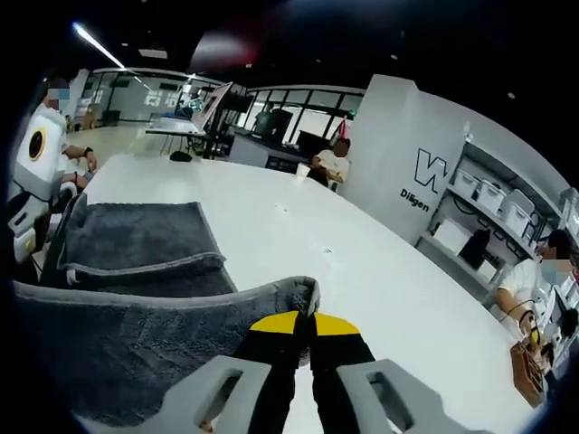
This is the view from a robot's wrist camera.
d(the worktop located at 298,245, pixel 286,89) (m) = 5.82
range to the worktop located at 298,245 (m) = 0.44
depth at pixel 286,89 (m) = 4.58
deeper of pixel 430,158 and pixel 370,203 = pixel 370,203
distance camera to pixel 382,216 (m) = 2.58
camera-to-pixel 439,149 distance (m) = 1.92
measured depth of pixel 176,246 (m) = 0.26
